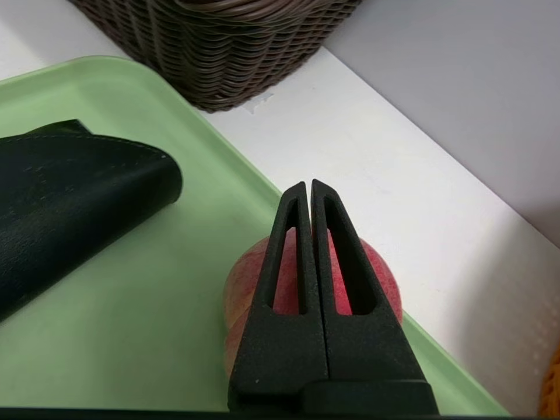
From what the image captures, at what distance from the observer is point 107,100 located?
22.0 cm

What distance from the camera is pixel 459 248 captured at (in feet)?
0.86

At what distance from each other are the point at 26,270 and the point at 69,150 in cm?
5.3

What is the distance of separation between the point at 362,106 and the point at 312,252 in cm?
24.7

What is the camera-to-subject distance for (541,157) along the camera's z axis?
10.83 inches

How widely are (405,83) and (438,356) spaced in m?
0.21

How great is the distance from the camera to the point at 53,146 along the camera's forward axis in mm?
157

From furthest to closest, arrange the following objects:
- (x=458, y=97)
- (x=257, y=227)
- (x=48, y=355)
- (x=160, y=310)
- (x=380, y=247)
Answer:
(x=458, y=97), (x=380, y=247), (x=257, y=227), (x=160, y=310), (x=48, y=355)

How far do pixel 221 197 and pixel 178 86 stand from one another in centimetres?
7.6

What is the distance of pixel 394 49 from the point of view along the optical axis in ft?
0.99

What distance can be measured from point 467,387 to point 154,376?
6.14 inches

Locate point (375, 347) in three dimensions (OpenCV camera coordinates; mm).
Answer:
(18, 26, 70)

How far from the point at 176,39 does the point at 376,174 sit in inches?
6.28

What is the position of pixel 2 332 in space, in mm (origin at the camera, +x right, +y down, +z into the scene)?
(-108, 48, 144)

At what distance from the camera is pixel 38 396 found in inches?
5.41

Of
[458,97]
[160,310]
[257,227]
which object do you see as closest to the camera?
[160,310]

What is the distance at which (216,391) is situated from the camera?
159 millimetres

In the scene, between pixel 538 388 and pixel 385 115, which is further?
pixel 385 115

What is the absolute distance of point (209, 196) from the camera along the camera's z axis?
21.0 centimetres

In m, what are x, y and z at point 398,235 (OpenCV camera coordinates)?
(0.077, 0.017, 0.248)

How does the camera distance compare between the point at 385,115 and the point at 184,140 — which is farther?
the point at 385,115

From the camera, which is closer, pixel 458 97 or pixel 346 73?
pixel 458 97

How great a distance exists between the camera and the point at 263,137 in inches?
10.01
